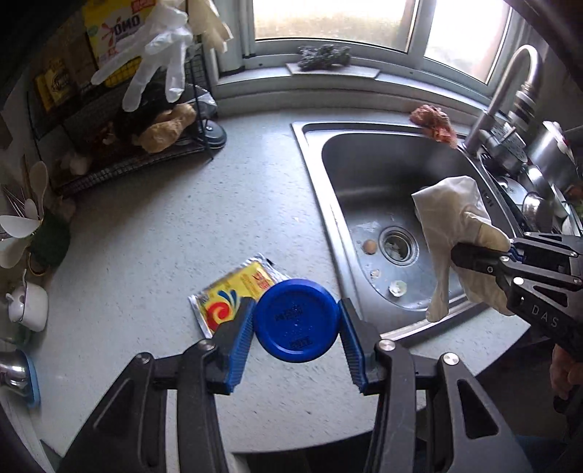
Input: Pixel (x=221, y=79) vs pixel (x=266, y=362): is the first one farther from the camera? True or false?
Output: True.
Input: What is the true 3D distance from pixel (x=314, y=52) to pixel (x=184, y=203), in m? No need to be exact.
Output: 0.41m.
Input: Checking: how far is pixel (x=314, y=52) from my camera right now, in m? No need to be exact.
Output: 0.34m.
